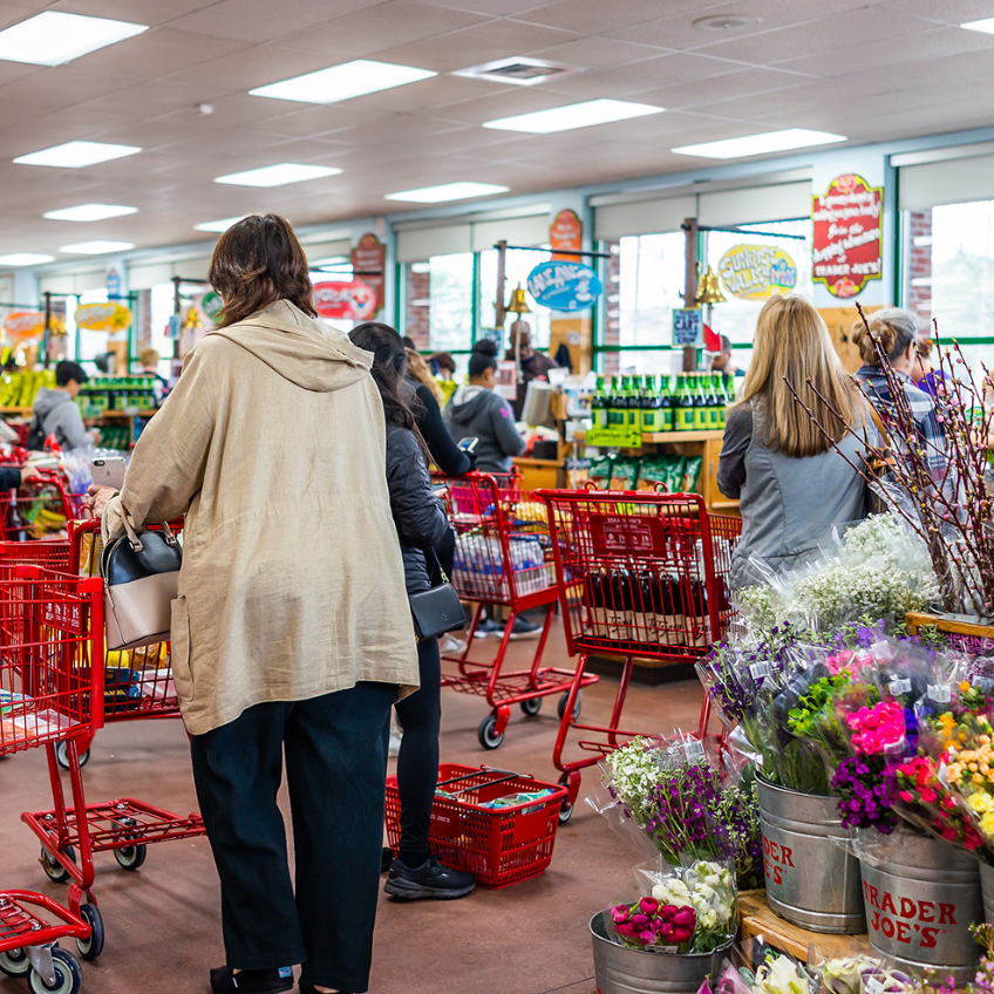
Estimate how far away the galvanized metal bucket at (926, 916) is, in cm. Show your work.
Edge pixels: (917, 835), (917, 973)
Real size ~ 20.1 cm
Size in pixels = 973 - 835 = 138 px
Focal length ~ 1280 px
Depth = focal length * real size / size in pixels = 1280 * 20.1 / 138 = 186.4 cm
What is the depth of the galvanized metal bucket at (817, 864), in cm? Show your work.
Edge pixels: (757, 773), (864, 932)
Real size ~ 31.6 cm
Size in pixels = sqrt((864 - 757)**2 + (932 - 773)**2) = 192 px
Depth = focal length * real size / size in pixels = 1280 * 31.6 / 192 = 210.7 cm
